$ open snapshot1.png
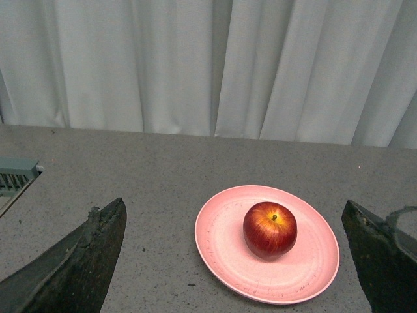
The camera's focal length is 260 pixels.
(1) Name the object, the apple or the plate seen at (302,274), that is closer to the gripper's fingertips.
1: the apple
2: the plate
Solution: 1: the apple
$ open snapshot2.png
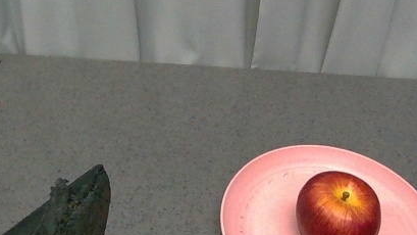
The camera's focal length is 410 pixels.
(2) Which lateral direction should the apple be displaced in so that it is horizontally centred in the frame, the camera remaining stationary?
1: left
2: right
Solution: 1: left
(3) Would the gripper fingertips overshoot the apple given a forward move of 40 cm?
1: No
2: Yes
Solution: 2: Yes
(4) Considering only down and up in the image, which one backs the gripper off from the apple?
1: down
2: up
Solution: 2: up
